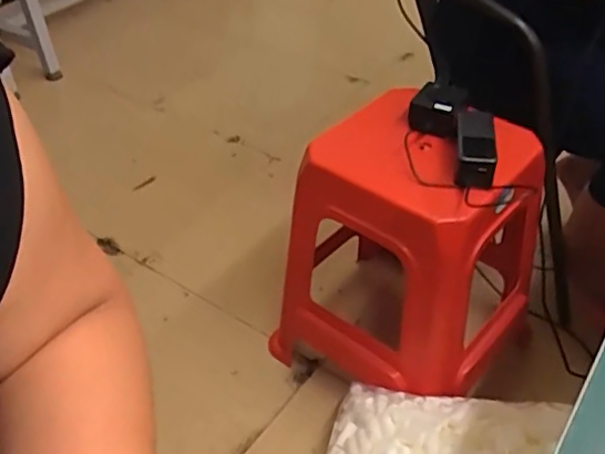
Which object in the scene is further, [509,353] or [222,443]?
[509,353]

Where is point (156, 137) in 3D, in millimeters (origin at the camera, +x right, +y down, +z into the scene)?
(-466, -285, 2053)

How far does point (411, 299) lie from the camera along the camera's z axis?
1.007 metres

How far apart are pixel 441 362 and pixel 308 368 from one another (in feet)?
1.105

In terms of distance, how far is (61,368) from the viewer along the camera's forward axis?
0.297 meters

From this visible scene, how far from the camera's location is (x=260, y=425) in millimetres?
1189

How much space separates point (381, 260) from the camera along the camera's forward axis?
1.518m

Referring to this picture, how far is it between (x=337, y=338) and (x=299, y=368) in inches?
7.05

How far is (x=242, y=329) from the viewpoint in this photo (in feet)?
4.455

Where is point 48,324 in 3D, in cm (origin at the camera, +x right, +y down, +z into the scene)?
(-12.1, 4.7, 30.6)

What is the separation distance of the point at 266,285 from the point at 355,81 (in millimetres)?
849

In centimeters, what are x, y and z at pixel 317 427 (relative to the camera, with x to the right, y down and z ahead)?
(2.8, 37.3, 118.9)

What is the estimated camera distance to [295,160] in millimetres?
1831

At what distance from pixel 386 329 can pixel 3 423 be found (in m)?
1.368

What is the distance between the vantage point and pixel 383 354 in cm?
109.3

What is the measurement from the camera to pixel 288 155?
184.4cm

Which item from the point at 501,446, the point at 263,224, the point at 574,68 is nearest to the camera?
the point at 501,446

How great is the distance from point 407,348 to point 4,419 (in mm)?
840

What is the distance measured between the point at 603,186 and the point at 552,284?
241mm

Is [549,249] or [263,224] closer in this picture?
[549,249]

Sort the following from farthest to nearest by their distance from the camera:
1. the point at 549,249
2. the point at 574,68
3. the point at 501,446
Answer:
the point at 549,249, the point at 574,68, the point at 501,446

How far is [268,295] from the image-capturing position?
1.870 meters
